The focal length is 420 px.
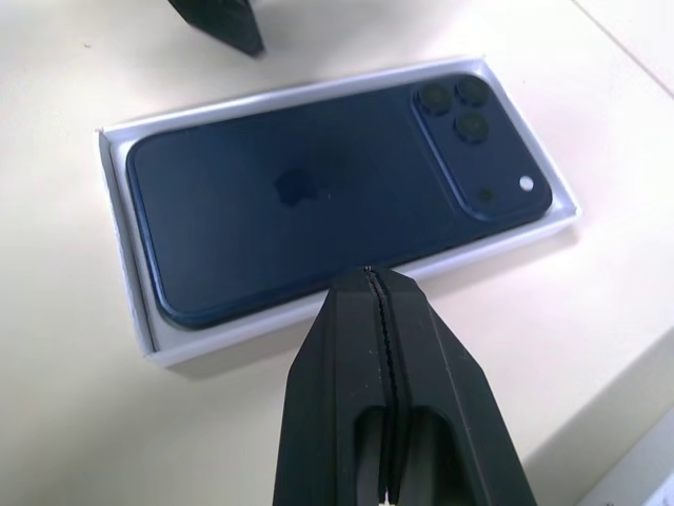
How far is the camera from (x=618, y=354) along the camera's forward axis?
0.15 m

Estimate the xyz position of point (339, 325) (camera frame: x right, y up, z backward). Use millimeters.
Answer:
(1, -12, -70)

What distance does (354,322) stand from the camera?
0.07 meters

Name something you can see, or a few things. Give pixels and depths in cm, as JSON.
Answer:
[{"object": "shallow white box", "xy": [136, 276], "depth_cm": 14.4}]

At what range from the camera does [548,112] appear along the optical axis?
195 mm

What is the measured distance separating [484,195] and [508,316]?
0.162ft

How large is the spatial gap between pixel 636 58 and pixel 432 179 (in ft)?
0.50

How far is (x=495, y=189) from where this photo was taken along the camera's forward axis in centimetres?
17.1

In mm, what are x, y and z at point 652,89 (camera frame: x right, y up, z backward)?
(165, 84, -211)

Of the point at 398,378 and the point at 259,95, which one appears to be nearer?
the point at 398,378

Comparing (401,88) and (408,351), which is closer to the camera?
(408,351)

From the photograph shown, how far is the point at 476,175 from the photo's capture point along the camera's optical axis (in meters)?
0.17

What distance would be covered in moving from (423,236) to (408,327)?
95 mm

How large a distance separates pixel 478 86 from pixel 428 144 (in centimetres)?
4.2

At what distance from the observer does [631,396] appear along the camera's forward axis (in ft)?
0.48

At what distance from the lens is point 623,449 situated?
14.1 cm

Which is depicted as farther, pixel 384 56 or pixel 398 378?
pixel 384 56

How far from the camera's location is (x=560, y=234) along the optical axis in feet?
0.56
